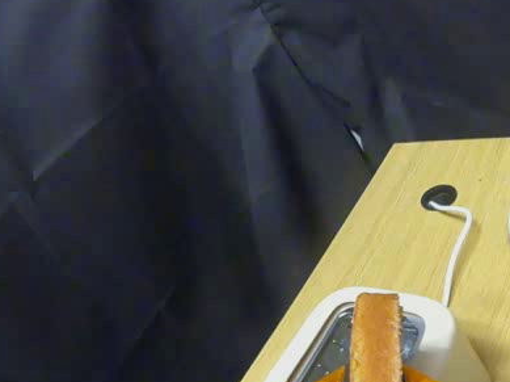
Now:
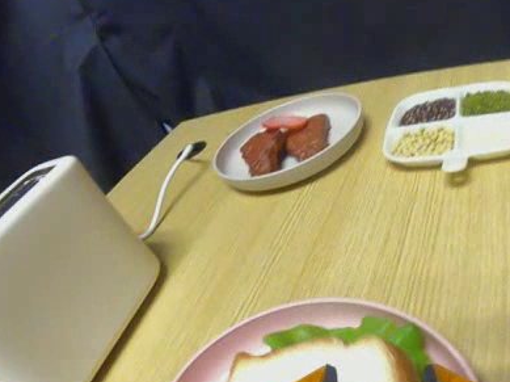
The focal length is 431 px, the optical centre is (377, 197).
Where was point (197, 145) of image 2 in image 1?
[440, 189]
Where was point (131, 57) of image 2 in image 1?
[314, 56]
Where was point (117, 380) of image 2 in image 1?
out of view
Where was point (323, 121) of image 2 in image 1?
out of view
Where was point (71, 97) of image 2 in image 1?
[246, 105]
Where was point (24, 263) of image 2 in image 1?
out of view
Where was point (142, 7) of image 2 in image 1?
[331, 3]
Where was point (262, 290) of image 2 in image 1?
out of view
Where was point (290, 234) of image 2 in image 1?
out of view
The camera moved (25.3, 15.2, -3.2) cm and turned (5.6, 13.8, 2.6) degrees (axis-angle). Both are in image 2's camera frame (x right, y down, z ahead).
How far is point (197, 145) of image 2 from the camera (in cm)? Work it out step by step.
Match in image 1: (440, 189)
Lens distortion: too large to triangulate
Estimated depth ≈ 68.1 cm
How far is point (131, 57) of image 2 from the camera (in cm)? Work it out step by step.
Match in image 1: (314, 56)
Lens distortion: too large to triangulate
Estimated depth ≈ 89.3 cm
